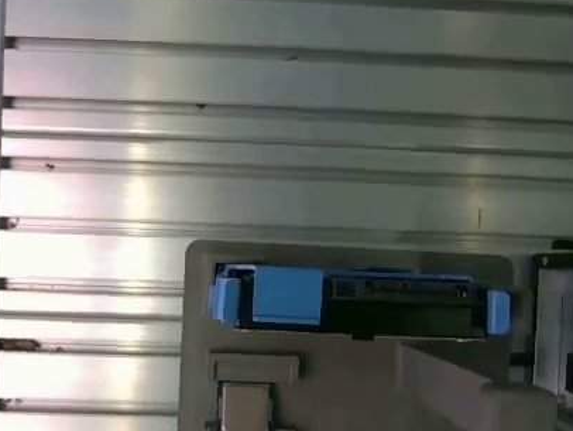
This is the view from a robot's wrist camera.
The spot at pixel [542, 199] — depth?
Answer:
Depth: 402 mm.
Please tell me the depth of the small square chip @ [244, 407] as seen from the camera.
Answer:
It's roughly 347 mm from the lens.
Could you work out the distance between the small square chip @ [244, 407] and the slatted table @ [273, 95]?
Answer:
My estimate is 205 mm.
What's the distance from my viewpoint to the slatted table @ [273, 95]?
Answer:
Maybe 383 mm.
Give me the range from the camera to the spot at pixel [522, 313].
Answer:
Its depth is about 393 mm.
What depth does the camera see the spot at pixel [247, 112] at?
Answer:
It's roughly 384 mm from the lens.
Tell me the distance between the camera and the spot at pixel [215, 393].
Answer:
That's 352 mm.
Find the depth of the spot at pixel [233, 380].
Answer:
350 mm or so.
